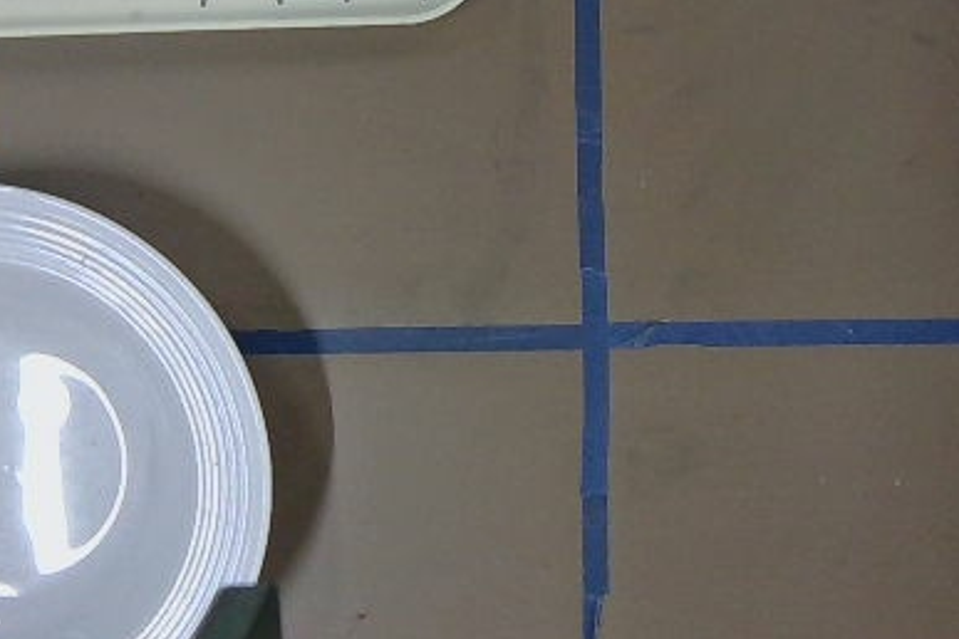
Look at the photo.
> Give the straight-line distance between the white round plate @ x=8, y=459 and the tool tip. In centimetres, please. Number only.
36.7
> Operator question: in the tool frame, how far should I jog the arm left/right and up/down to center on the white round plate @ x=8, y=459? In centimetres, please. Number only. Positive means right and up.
(-22.1, -8.0)
